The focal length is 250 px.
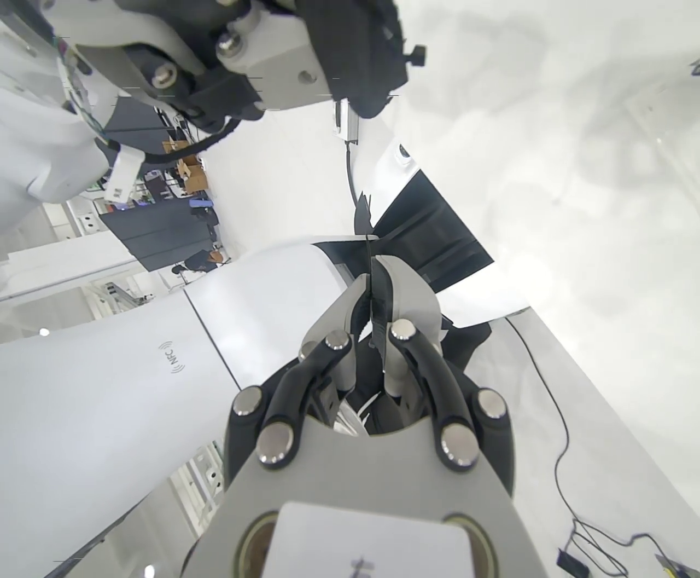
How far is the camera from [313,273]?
0.37m

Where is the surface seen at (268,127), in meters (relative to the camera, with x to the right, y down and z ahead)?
(-0.791, -1.090, 1.863)

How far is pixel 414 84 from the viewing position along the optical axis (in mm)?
245

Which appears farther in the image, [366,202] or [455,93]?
[366,202]

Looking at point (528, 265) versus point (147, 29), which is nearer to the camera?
point (147, 29)

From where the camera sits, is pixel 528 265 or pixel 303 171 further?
pixel 303 171

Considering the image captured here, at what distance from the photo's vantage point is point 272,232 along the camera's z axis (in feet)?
8.97

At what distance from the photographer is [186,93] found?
0.08 metres

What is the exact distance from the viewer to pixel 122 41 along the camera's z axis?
0.07m

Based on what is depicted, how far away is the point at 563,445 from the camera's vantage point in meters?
1.03

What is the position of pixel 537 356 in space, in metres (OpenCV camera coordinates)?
(0.658, 0.342, 0.961)

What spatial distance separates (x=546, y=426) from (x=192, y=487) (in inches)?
225.66

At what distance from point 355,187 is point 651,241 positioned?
1.32 metres

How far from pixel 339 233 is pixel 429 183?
112.4 cm

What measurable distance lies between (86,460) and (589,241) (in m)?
0.49

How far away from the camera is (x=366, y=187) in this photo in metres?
0.84

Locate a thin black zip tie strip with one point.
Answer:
(368, 247)

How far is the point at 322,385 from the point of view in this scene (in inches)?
2.93
